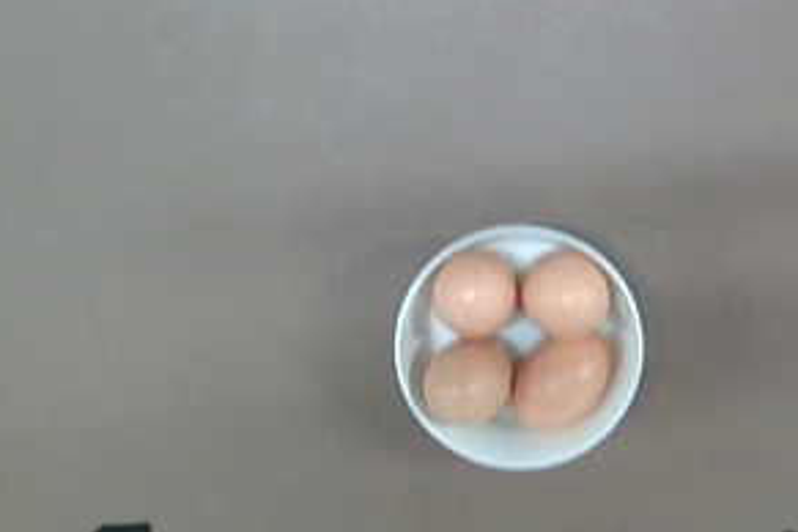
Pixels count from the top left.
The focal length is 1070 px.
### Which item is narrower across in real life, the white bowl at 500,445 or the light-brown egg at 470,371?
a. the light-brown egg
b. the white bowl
a

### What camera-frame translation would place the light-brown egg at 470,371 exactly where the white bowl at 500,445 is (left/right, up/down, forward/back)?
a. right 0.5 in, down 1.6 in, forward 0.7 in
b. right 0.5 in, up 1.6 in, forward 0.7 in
a

